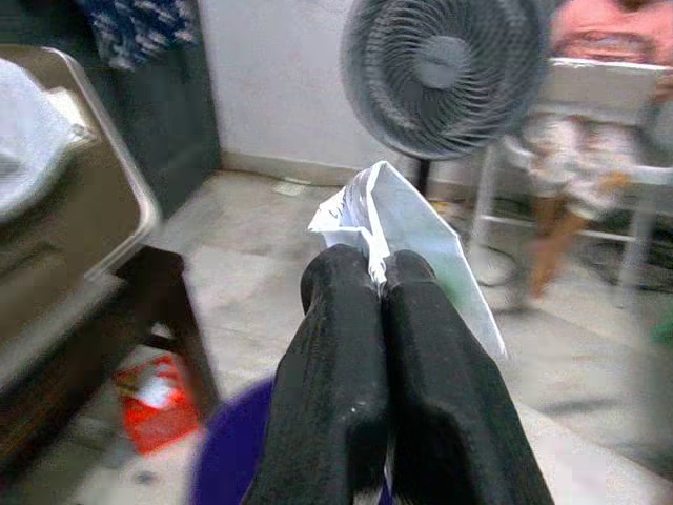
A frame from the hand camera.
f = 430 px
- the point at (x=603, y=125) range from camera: 0.975 meters
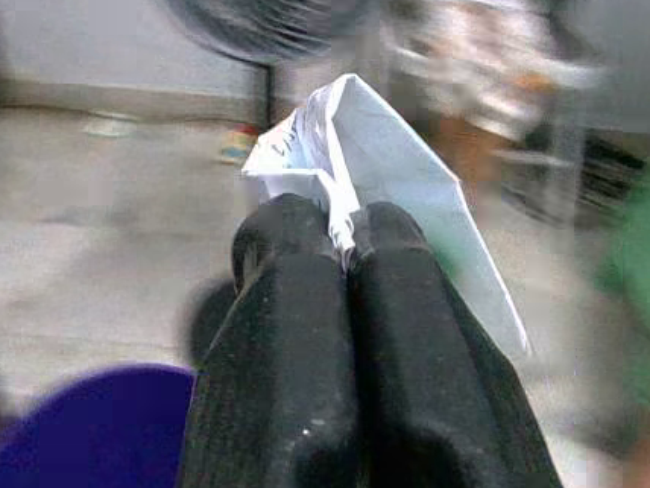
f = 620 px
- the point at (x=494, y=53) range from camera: 1.031 meters
